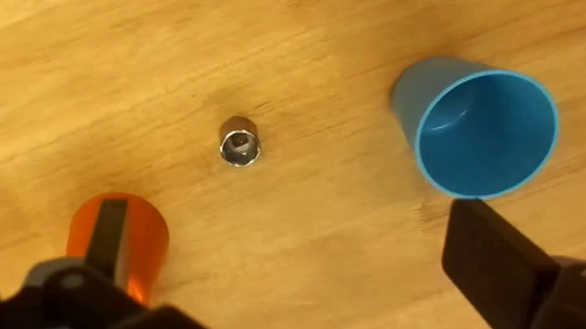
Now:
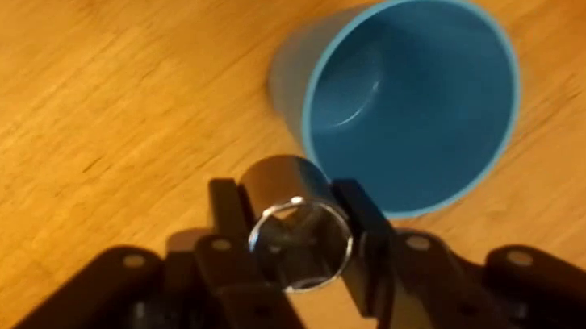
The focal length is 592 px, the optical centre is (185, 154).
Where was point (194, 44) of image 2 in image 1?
[354, 48]
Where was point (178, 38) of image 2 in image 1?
[346, 41]
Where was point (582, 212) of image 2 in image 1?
[577, 241]
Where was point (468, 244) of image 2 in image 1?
hidden
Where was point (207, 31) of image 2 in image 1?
[366, 42]
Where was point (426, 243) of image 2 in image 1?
on the gripper
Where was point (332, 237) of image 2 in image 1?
moved
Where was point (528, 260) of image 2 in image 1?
on the gripper
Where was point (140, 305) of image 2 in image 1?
on the gripper
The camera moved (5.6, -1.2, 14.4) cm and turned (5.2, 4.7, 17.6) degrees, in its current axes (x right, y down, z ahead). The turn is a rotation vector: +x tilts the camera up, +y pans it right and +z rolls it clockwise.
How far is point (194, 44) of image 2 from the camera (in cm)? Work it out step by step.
Same point in image 1: (354, 48)
Lens distortion: small
Corrected for the turn = (354, 48) rotated by (-5.2, -4.7, -17.6) degrees = (271, 66)
Parallax in x = 271 - 194 = 77 px
Pixels from centre = 271 - 185 = 86 px
Depth = (focal length * move right - pixels from centre * move ahead) / parallax = (592 * 5.6 - 86 * 14.4) / 77 = (3315.2 - 1238.4) / 77 = 2076.8 / 77 = 27.0 cm
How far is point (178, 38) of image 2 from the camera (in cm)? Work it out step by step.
Same point in image 1: (346, 41)
Lens distortion: small
Corrected for the turn = (346, 41) rotated by (-5.2, -4.7, -17.6) degrees = (261, 62)
Parallax in x = 261 - 178 = 83 px
Pixels from centre = 261 - 185 = 76 px
Depth = (focal length * move right - pixels from centre * move ahead) / parallax = (592 * 5.6 - 76 * 14.4) / 83 = (3315.2 - 1094.4) / 83 = 2220.8 / 83 = 26.8 cm
